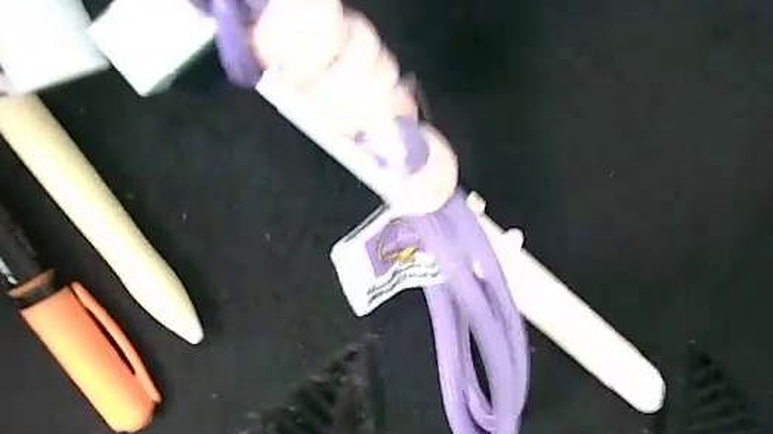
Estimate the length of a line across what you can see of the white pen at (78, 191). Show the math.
Physical size ≈ 1.2 cm
Edges: (59, 208), (99, 175)
Size in the image = √((99 − 59)² + (208 − 175)²) = 52 px
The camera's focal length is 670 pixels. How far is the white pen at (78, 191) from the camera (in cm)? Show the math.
Depth = focal length × physical size ÷ size in the image = 670 × 1.2 ÷ 52 = 15.5 cm
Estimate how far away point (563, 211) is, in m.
0.174
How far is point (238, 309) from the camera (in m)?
0.176
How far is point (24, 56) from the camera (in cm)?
13.7
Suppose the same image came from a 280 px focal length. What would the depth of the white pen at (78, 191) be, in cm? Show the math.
Depth = focal length × physical size ÷ size in the image = 280 × 1.2 ÷ 52 = 6.5 cm
